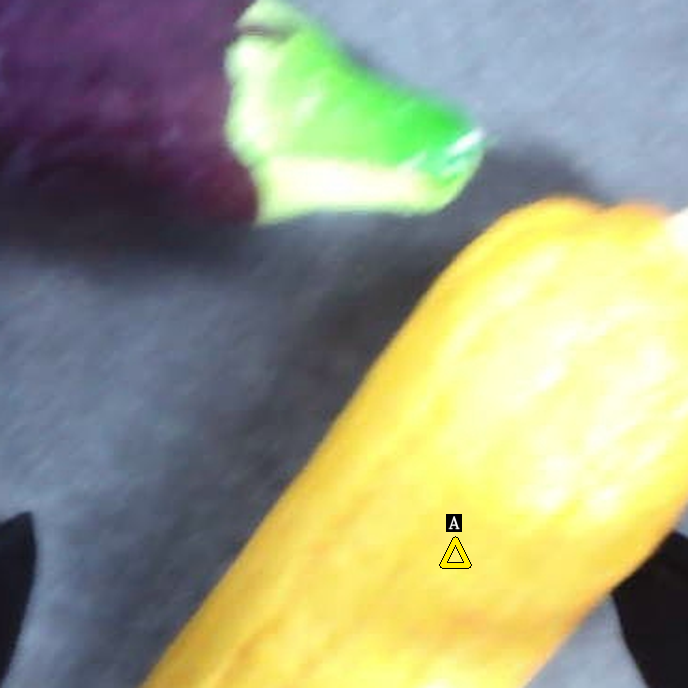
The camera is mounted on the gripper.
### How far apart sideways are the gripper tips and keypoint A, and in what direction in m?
0.016 metres to the right

